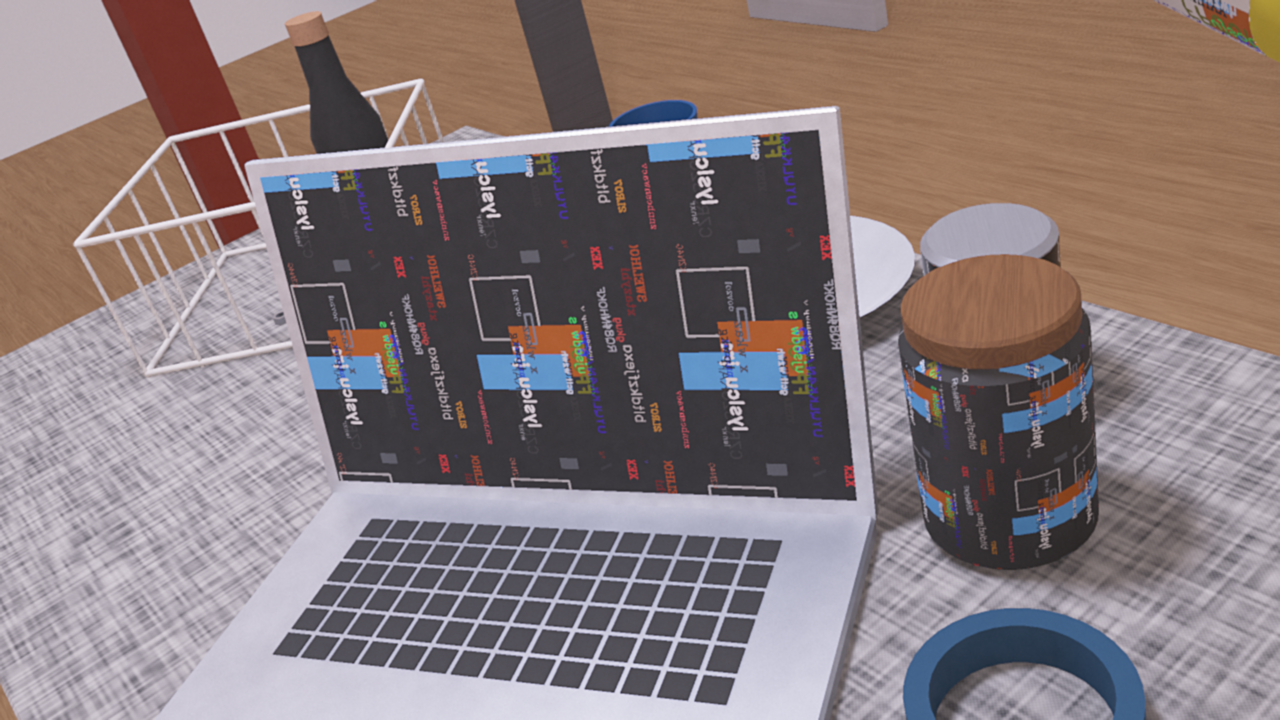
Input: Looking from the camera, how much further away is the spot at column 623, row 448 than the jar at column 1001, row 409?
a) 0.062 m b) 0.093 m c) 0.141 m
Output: c) 0.141 m
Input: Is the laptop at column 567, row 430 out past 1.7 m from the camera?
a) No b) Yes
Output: a) No
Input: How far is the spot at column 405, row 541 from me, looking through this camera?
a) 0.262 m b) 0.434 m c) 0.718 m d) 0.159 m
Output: c) 0.718 m
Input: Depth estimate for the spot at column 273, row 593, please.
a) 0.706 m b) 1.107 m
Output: a) 0.706 m
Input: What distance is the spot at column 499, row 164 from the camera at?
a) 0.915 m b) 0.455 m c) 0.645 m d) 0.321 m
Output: c) 0.645 m
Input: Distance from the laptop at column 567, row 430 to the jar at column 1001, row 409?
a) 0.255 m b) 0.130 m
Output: a) 0.255 m
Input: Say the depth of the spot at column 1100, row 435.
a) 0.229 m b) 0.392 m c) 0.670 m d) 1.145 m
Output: c) 0.670 m
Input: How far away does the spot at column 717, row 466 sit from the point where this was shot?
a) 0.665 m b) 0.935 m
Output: a) 0.665 m
